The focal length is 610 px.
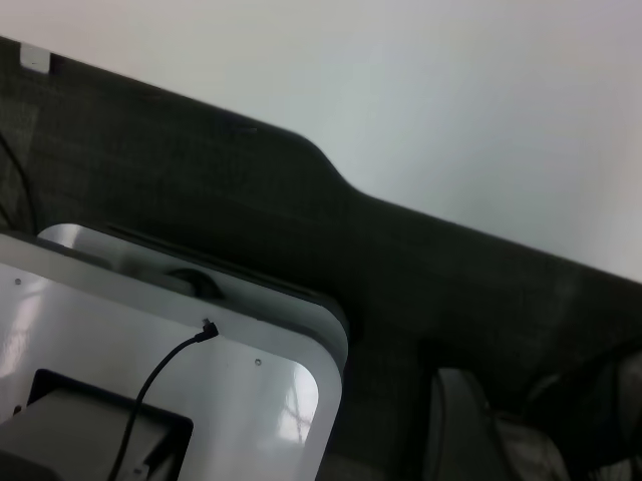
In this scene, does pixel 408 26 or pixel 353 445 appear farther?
pixel 353 445

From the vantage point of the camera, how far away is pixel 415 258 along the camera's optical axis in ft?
3.634

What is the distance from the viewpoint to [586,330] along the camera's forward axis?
3.578ft

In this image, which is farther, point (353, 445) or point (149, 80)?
point (353, 445)

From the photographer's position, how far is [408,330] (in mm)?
1120

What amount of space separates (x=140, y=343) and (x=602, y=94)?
351mm

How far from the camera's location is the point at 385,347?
112.9 cm

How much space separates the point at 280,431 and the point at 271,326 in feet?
0.251

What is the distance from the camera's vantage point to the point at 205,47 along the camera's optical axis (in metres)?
0.409

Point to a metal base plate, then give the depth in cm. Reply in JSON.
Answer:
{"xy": [149, 340], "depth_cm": 44.2}

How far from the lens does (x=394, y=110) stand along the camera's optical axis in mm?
399

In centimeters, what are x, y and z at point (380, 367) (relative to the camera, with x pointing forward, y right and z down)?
(113.4, 12.1, 22.6)

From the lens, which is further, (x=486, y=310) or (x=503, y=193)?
(x=486, y=310)

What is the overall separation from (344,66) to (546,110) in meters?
0.131

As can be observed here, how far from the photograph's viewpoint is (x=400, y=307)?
43.99 inches

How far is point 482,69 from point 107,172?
35.88 inches

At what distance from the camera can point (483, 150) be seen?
395mm

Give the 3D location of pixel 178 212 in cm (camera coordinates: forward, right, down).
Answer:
(114.5, -25.8, -6.2)
